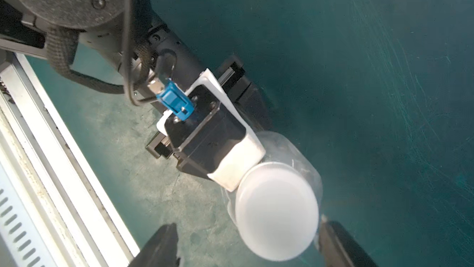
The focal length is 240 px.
Width-wise, the white cap near (276,204) comes in at 1.6 in.
The distance from the camera to the white cap near (276,204) is 4.7 in.
